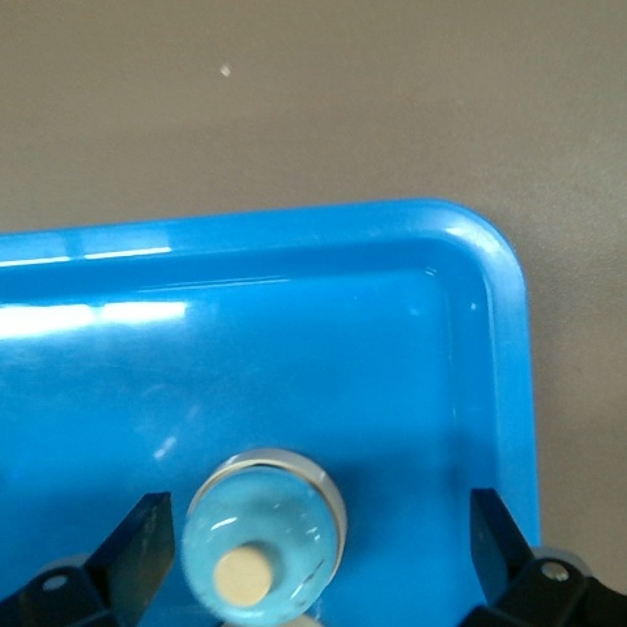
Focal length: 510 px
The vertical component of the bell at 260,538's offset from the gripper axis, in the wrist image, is 2 centimeters down.
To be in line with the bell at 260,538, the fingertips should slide 2 centimeters left.
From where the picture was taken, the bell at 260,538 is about 18 centimeters away.
